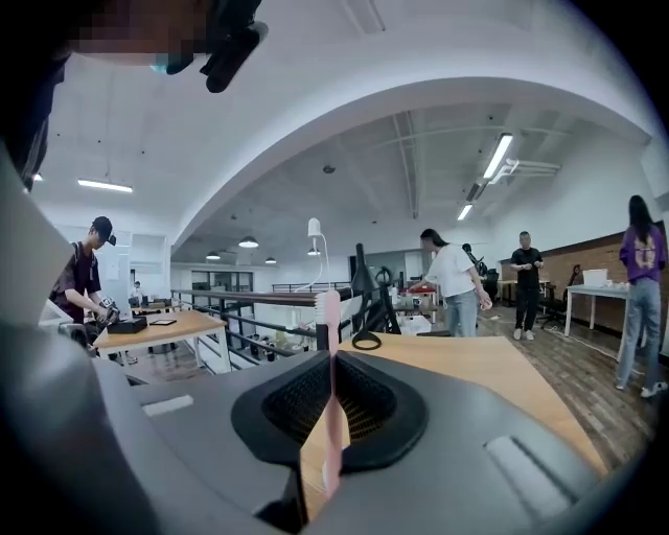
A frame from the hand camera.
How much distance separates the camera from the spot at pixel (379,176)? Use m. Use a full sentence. Looking through the camera, the spot at pixel (379,176) is about 3.24 meters away.
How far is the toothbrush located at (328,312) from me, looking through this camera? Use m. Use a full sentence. The toothbrush located at (328,312) is at a depth of 0.11 meters.
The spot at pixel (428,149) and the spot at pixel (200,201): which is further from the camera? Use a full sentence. Ranking the spot at pixel (428,149) and the spot at pixel (200,201) by depth, the farther comes out as the spot at pixel (428,149).
